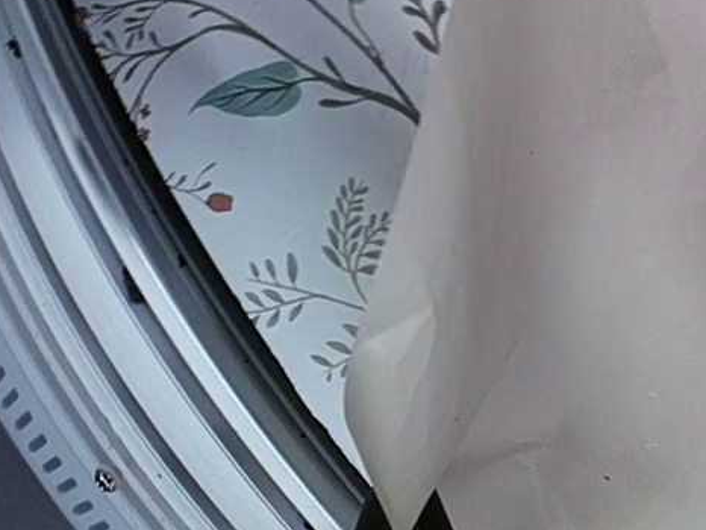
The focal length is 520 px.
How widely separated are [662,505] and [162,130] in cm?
18.8

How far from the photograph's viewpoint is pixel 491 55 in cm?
11.6

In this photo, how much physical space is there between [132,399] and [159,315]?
1.41 inches

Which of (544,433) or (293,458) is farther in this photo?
(293,458)

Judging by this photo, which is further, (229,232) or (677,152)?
(229,232)

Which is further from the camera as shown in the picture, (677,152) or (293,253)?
(293,253)

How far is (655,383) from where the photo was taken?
120mm

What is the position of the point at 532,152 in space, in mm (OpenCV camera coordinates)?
(44, -28, 119)

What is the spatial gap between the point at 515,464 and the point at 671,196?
0.280ft

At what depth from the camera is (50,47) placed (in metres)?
0.151

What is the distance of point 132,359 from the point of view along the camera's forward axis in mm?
163

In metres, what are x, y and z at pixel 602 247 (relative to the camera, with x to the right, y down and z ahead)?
(0.063, -0.004, 0.120)

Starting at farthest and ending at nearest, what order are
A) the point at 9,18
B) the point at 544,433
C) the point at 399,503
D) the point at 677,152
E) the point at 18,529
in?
the point at 18,529, the point at 9,18, the point at 544,433, the point at 677,152, the point at 399,503

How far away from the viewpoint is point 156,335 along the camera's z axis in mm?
159

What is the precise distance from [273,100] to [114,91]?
5.9 cm

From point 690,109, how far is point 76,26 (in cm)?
19.0

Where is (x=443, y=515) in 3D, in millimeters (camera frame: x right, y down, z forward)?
(14, 42, 79)

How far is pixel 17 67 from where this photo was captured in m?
0.156

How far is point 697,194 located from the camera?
0.109 metres

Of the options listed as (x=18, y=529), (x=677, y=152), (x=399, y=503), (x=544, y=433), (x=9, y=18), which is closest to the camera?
(x=399, y=503)

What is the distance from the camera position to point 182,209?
150 mm

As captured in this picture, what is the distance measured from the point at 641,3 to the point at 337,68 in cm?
8.2

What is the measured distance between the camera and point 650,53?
10.6 centimetres
